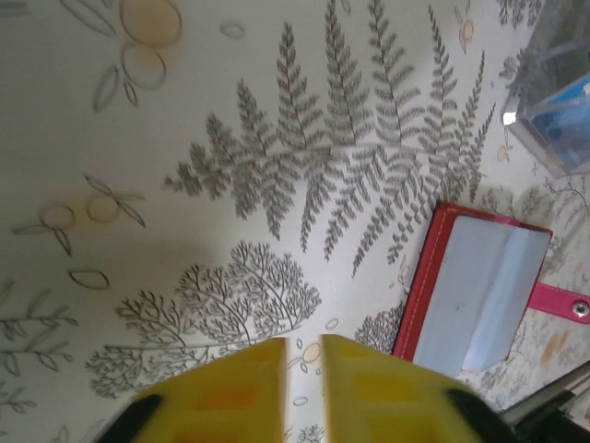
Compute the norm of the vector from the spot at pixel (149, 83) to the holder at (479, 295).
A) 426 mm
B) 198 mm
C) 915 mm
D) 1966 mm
B
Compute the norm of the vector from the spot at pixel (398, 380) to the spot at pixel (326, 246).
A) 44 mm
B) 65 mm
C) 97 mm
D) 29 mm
B
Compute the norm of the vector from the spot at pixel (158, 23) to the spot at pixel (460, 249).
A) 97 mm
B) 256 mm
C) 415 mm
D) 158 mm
D
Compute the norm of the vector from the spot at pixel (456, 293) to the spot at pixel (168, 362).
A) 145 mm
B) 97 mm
A
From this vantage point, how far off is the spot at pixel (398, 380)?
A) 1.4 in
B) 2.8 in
B
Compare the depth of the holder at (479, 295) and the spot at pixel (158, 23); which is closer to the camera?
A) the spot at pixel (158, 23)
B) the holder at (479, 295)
A
